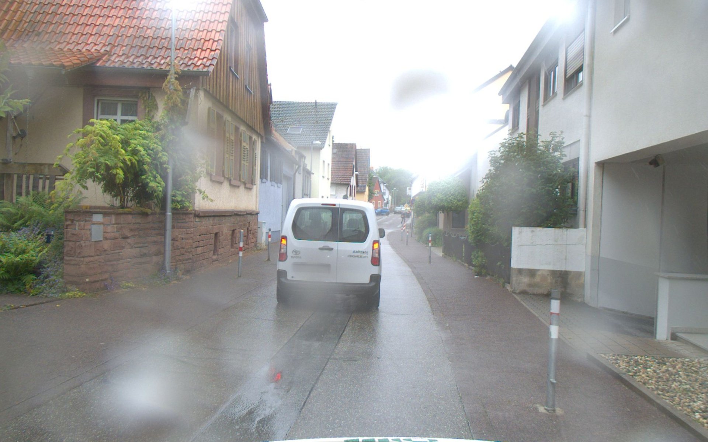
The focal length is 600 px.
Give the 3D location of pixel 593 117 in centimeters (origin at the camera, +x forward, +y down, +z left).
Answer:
(1246, -200, -490)

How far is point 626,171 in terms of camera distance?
39.7 feet

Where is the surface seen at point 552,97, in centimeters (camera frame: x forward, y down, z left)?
(1633, -313, -529)

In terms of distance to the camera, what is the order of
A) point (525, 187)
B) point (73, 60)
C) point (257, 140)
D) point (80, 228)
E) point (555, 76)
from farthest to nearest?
1. point (257, 140)
2. point (555, 76)
3. point (525, 187)
4. point (73, 60)
5. point (80, 228)

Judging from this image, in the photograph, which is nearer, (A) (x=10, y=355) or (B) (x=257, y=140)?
(A) (x=10, y=355)

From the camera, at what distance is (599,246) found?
12148 millimetres

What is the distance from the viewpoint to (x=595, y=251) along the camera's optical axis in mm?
12152

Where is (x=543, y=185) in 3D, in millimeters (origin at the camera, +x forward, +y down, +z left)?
(12706, -645, -3918)

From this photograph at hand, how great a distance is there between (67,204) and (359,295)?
5.68 m

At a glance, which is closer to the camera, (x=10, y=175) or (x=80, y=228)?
(x=80, y=228)

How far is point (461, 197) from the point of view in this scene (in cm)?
3331

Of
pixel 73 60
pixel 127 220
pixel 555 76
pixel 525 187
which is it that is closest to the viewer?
pixel 127 220

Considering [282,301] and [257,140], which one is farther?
[257,140]

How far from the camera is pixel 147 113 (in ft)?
42.7

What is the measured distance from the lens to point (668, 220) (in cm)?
1202

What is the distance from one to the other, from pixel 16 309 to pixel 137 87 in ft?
19.8

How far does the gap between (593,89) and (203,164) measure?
28.7 feet

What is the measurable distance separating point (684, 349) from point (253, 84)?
15311mm

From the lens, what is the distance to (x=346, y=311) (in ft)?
31.6

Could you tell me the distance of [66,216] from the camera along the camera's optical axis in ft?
36.2

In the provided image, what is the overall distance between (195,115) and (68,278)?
4957 mm

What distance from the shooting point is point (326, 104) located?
5435 centimetres

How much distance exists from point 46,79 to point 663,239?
12572 millimetres
